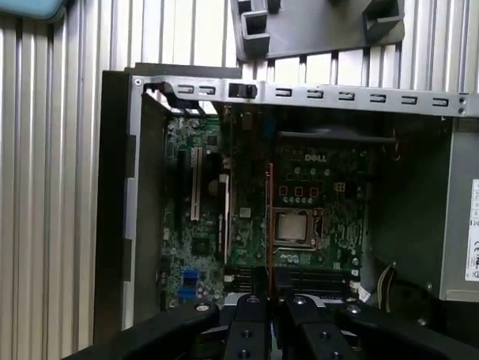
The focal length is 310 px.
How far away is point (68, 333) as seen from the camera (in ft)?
1.322

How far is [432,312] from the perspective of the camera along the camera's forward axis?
15.23 inches

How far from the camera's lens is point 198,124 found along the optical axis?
1.242ft

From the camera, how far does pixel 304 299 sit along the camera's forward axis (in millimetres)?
124

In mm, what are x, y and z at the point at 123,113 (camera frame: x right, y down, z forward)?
(-83, -47, 223)

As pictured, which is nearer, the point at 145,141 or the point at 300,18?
the point at 145,141

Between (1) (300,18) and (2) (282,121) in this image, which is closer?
(2) (282,121)

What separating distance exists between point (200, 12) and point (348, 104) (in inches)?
10.19

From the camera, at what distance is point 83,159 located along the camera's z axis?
1.298 ft

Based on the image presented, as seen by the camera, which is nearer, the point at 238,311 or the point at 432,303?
the point at 238,311

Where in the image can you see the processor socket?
(294,227)

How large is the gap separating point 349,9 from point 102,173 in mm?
344

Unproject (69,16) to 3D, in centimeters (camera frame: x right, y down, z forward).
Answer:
(-21.3, -20.4, 39.0)

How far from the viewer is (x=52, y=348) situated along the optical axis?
0.403 m

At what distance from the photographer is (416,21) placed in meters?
0.380

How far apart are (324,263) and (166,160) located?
9.05 inches

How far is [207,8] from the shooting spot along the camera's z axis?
38.5 centimetres

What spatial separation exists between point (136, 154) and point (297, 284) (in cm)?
25.2
